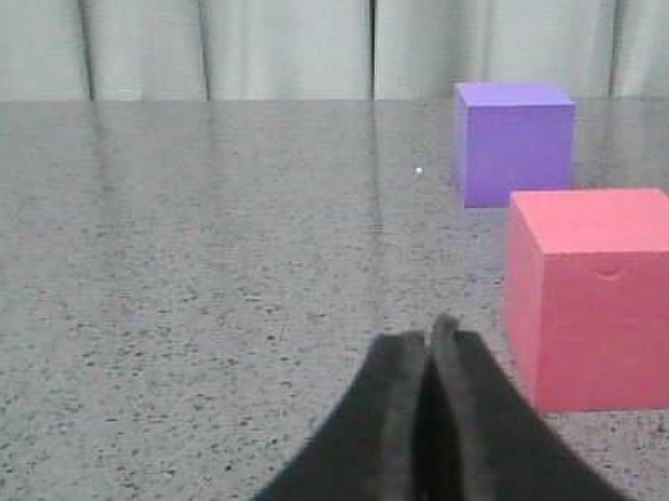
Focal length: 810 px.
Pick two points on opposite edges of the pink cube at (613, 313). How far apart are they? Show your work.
Real span ≈ 8.2 cm
Edge pixels: (613, 190), (613, 408)
Apparent span = 408 - 190 = 218 px
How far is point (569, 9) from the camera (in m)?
0.701
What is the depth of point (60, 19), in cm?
68.2
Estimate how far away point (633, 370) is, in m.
0.279
